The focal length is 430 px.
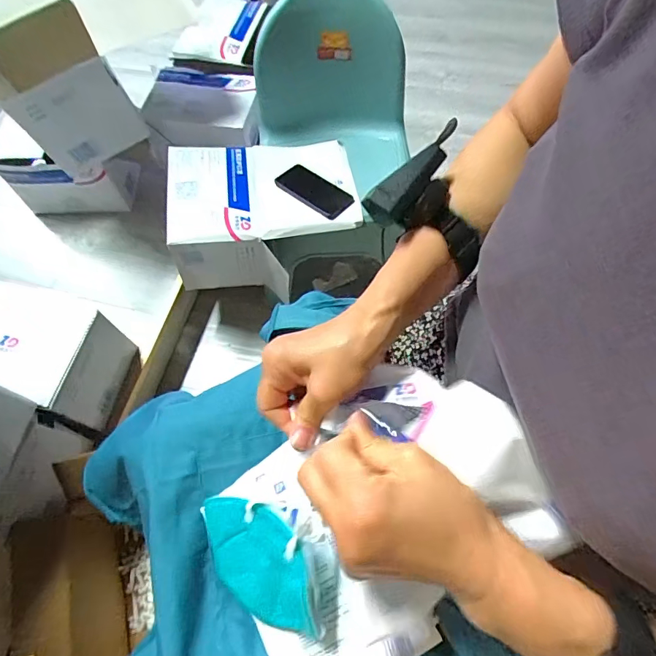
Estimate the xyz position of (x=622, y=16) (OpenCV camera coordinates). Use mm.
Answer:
(126, -133, 186)

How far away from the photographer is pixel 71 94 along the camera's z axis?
732mm

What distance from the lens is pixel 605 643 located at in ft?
0.711

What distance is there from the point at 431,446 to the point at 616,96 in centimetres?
21.6

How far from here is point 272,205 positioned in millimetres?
842

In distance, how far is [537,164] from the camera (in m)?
0.231

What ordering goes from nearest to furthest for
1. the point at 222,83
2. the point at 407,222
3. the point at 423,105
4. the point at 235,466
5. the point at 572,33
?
the point at 572,33 < the point at 407,222 < the point at 235,466 < the point at 222,83 < the point at 423,105

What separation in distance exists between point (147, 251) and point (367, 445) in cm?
89.1

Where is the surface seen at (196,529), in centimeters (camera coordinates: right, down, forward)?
(-12.7, 19.4, 41.7)

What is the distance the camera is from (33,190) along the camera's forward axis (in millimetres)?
938

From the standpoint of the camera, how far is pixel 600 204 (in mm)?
191

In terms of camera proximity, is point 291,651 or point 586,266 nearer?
point 586,266

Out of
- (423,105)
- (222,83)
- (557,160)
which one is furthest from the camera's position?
(423,105)

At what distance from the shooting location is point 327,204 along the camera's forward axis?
33.16 inches

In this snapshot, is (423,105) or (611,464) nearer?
(611,464)

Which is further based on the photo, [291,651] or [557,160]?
[291,651]

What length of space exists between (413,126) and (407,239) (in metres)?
1.109

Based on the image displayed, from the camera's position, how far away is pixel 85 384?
77.3 centimetres

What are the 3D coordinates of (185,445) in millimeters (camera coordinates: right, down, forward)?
(-144, 120, 441)

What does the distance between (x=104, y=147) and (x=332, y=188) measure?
0.457m

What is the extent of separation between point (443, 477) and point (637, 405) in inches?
4.15

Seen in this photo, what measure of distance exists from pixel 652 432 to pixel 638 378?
23mm

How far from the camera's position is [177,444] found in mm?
444
